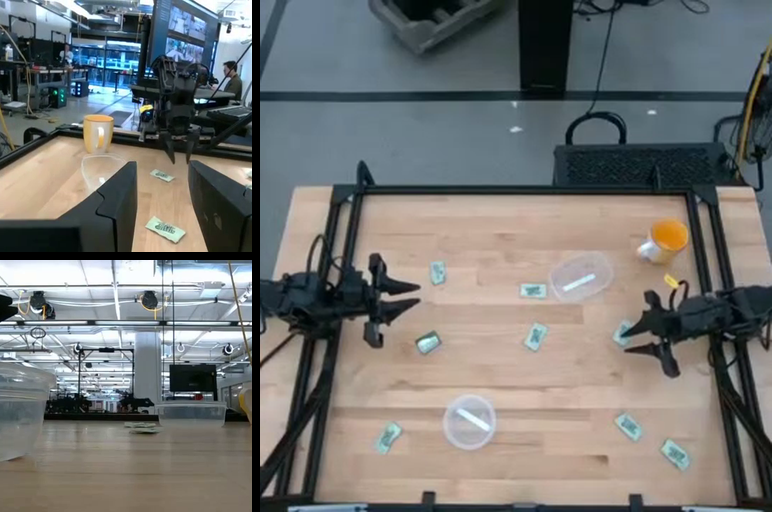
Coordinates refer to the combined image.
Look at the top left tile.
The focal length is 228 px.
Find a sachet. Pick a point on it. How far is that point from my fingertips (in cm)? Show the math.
Where the fingertips would meet: at (161, 167), depth ~ 11.0 cm
Sachet: at (164, 227), depth ~ 37.5 cm
Ahead = object depth - fingertip depth = 37.5 - 11.0 = 26.5 cm
Right of the fingertips ~ 3.0 cm
Down from the fingertips ~ 14.7 cm
Distance = sqrt(ahead**2 + right**2 + down**2) = sqrt(26.5**2 + 3.0**2 + 14.7**2) = 30.5 cm
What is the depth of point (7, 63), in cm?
358.9
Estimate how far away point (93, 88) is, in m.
4.96
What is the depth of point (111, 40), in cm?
492.5
